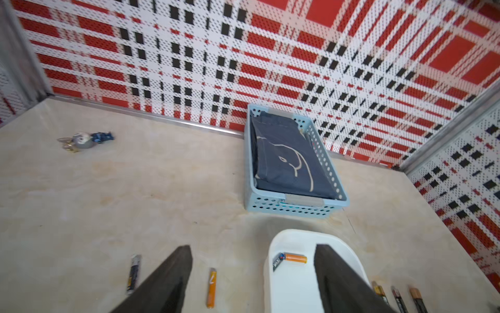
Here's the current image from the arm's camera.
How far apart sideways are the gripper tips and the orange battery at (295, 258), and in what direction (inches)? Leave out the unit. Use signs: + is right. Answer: 3.1
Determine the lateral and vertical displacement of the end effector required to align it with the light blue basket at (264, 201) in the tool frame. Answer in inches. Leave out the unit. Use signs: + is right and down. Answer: 0.9, 5.7
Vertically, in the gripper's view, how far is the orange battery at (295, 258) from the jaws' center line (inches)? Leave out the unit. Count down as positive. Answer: 8.5
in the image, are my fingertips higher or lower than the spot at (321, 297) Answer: higher
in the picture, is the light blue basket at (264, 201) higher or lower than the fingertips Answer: higher
